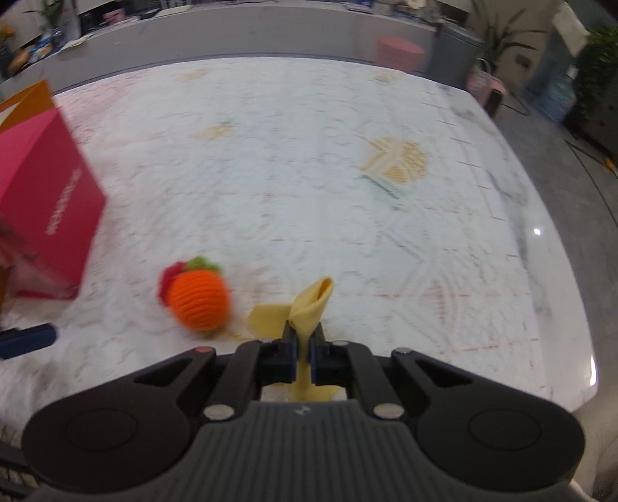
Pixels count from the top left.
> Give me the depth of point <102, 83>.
Maybe 36.3 cm.
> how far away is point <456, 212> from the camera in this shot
26.0 cm from the camera.
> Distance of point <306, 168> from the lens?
Estimated at 26.8 cm.
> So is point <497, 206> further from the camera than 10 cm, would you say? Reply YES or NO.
YES.
